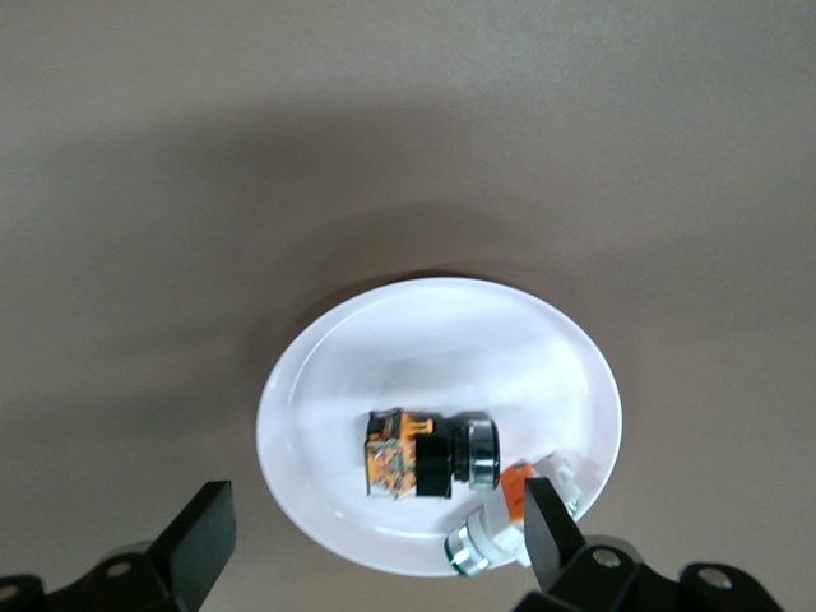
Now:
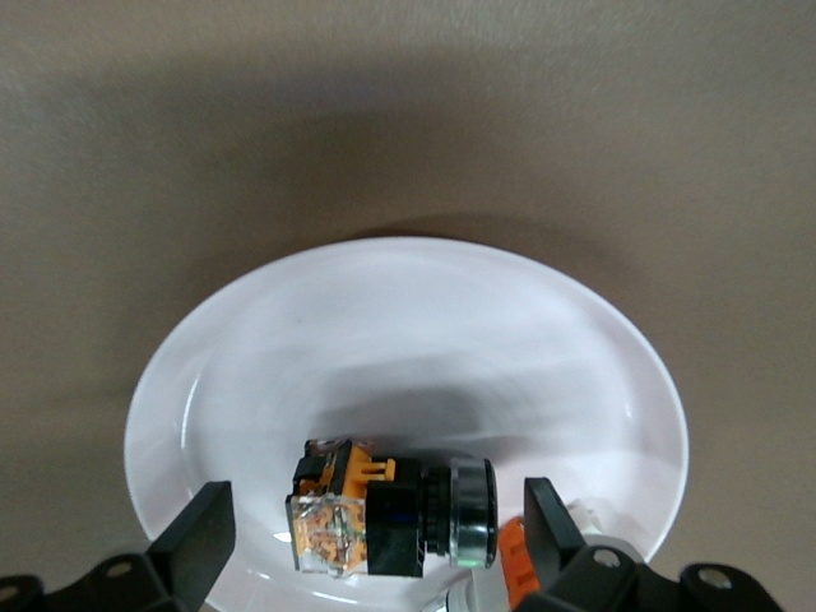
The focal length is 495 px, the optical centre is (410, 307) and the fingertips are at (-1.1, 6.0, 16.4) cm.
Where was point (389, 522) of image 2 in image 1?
[430, 459]
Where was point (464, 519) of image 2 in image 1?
[479, 456]
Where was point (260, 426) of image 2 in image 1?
[341, 400]
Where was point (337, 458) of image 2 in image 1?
[392, 421]
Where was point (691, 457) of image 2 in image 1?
[624, 416]
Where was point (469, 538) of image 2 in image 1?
[482, 469]
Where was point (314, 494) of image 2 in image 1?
[381, 440]
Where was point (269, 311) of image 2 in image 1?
[350, 325]
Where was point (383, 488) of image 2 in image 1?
[425, 438]
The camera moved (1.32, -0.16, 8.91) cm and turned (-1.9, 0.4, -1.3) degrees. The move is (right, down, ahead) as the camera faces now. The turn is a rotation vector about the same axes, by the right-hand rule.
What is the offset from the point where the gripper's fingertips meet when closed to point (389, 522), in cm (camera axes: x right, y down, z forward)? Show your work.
Same point in image 1: (430, 459)
Lens distortion: small
With the camera's turn undone = (430, 459) rotated by (1.9, -0.4, 1.3) degrees = (423, 442)
Disparity in y = 442 − 522 = -80 px
Pixels from centre = 442 − 307 = 135 px
Depth = (focal length × move down − pixels from centre × move ahead) / disparity = (495 × (-0.16) − 135 × 8.91) / (-80) = (-79.2 − 1202.85) / (-80) = -1282.05 / (-80) = 16.0 cm
Right of the camera = (x − centre x) × depth / focal length = (389 − 410) × 16.0 / 495 = -0.7 cm
Down from the camera = (y − centre y) × depth / focal length = (522 − 307) × 16.0 / 495 = 6.9 cm
Offset = (right, down, depth) − fingertips = (-0.7, 6.9, 16.0) − (-1.1, 6.0, 16.4) = (0.4, 0.9, -0.4) cm
Between the fingers? yes
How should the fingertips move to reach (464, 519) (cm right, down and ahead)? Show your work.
Same point in image 1: (479, 456)
Lens distortion: small
With the camera's turn undone = (479, 456) rotated by (1.9, -0.4, 1.3) degrees = (472, 440)
Disparity in y = 440 − 519 = -79 px
Pixels from centre = 440 − 307 = 133 px
Depth = (focal length × move down − pixels from centre × move ahead) / disparity = (495 × (-0.16) − 133 × 8.91) / (-79) = (-79.2 − 1185.03) / (-79) = -1264.23 / (-79) = 16.0 cm
Right of the camera = (x − centre x) × depth / focal length = (464 − 410) × 16.0 / 495 = 1.7 cm
Down from the camera = (y − centre y) × depth / focal length = (519 − 307) × 16.0 / 495 = 6.9 cm
Offset = (right, down, depth) − fingertips = (1.7, 6.9, 16.0) − (-1.1, 6.0, 16.4) = (2.8, 0.9, -0.4) cm
Between the fingers? maybe
